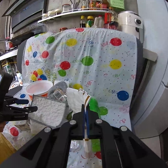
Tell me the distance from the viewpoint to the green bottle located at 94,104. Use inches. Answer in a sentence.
The distance between the lens and the green bottle located at 94,104 is 11.1 inches.

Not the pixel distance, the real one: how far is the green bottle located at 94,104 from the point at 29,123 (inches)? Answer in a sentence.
The actual distance between the green bottle located at 94,104 and the point at 29,123 is close to 9.9 inches.

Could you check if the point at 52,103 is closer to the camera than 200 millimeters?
no

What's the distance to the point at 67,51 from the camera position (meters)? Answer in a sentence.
Looking through the camera, the point at 67,51 is about 0.339 meters away.

